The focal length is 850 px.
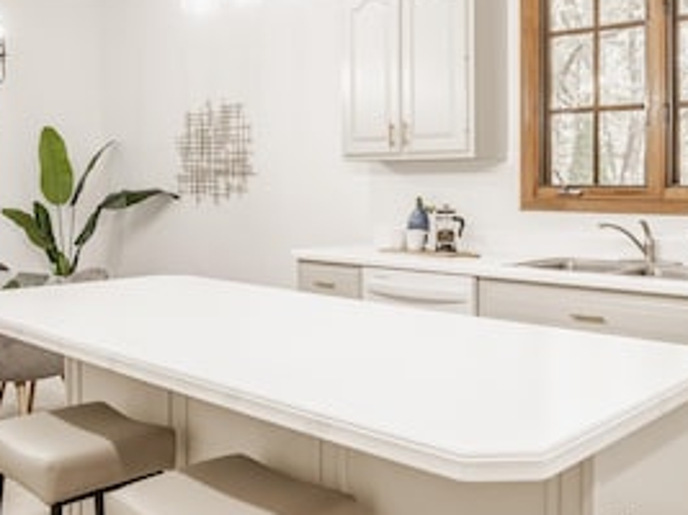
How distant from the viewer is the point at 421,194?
14.9 feet

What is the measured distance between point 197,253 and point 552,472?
16.4 ft

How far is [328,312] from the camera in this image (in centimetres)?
239

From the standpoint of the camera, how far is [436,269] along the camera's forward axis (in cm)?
370

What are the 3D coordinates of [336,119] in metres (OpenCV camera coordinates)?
(-0.04, -0.81, 4.93)

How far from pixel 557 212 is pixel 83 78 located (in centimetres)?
434

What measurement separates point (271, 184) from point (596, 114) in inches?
87.6

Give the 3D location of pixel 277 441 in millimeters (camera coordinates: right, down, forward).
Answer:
(-149, 411, 1897)

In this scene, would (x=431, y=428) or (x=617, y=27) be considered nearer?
(x=431, y=428)

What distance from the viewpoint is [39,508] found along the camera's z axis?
3409 millimetres

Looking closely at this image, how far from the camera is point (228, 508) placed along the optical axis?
1.58 meters

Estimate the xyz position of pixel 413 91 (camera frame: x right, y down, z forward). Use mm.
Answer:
(342, -813, 4117)

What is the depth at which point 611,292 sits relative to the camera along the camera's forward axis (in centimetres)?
310

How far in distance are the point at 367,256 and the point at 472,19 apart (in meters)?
1.22

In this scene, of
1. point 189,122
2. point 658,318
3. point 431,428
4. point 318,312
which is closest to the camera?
point 431,428

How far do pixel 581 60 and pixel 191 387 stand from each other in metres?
2.91

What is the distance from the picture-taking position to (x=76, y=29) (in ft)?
22.0

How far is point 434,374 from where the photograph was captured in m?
1.63

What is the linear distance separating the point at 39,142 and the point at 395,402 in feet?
18.4

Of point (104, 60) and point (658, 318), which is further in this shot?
point (104, 60)

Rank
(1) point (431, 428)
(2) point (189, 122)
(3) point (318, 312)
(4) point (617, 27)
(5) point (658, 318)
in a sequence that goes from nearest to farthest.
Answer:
(1) point (431, 428) → (3) point (318, 312) → (5) point (658, 318) → (4) point (617, 27) → (2) point (189, 122)

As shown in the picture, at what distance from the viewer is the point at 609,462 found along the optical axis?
1454mm

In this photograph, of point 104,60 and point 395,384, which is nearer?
point 395,384
